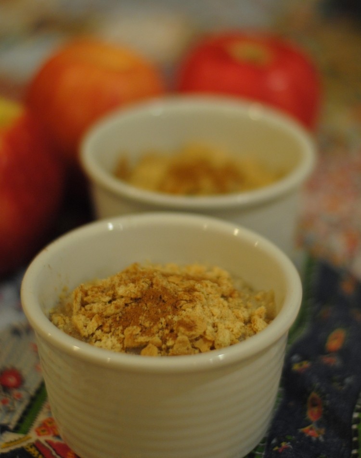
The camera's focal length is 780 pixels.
Operator: Given the yellow and red apple at pixel (87, 88) and the golden crumb crust at pixel (163, 311), return the one farther from the camera.
Robot: the yellow and red apple
Operator: Which is nearest the camera out of pixel (249, 202) and the white ceramic ramekin at pixel (211, 130)?
Robot: pixel (249, 202)
Operator: Give me the depth of the red apple at pixel (253, 72). (in meters)
Robot: about 0.395 m
Operator: For pixel (278, 275) and pixel (306, 115), whose distance to the camera is larger?
Robot: pixel (306, 115)
Operator: What is the true 3D distance from the white ceramic ramekin at pixel (211, 130) to the yellow and red apple at pixel (87, 88) in meters?
Robot: about 0.061 m
